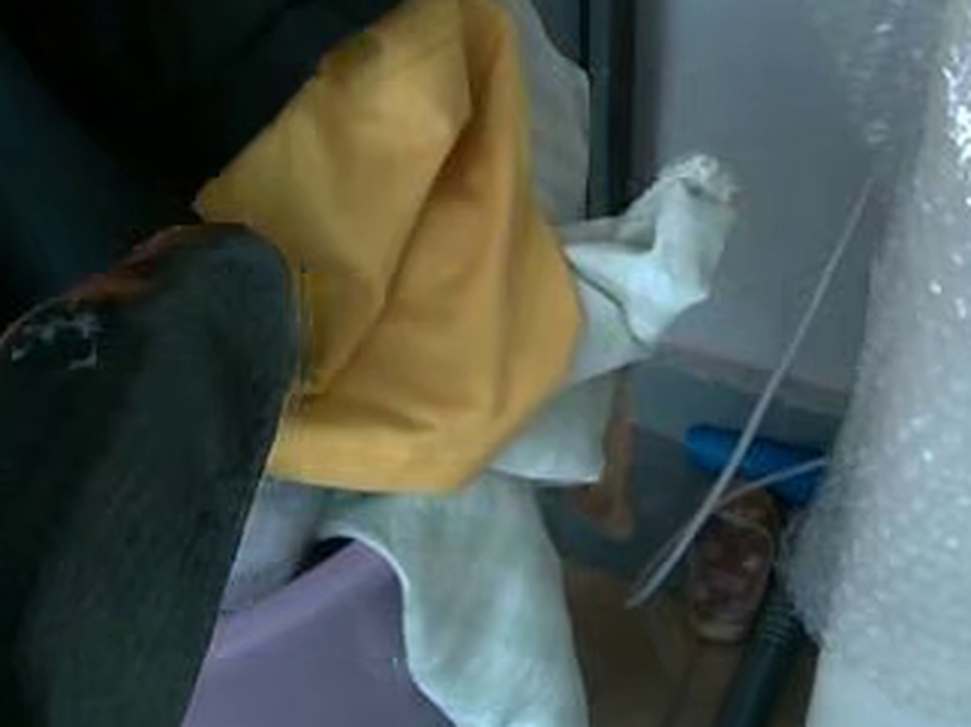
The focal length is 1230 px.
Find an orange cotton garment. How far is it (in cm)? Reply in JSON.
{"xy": [386, 178], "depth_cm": 36.6}
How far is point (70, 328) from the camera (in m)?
0.075
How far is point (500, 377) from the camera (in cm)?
35.9
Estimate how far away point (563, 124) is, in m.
0.486
